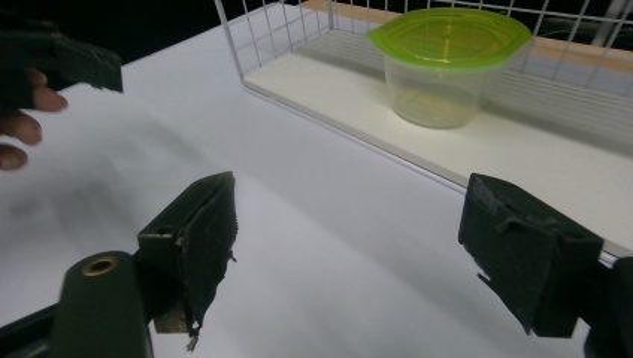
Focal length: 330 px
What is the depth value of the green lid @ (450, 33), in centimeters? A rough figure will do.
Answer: It's about 26 centimeters away.
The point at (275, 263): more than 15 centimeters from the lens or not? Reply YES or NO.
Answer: YES
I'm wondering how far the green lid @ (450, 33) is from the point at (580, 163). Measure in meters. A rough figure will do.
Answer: They're about 0.13 meters apart.
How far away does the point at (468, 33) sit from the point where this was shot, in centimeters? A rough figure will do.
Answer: Close to 25 centimeters.
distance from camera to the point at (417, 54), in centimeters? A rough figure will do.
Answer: About 23 centimeters from the camera.
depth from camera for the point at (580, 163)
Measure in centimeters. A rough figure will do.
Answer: Its depth is about 22 centimeters.
